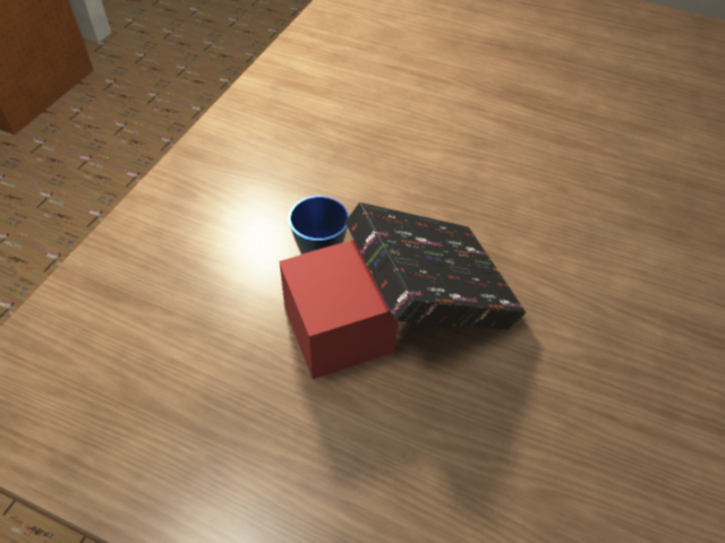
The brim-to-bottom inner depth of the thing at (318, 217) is 6.3 cm.
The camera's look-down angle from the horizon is 52 degrees.
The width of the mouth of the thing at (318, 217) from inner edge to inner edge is 6.3 cm.
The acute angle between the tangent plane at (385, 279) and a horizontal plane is 57 degrees.
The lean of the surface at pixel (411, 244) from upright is 57 degrees.
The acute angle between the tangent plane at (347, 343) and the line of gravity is 0 degrees.
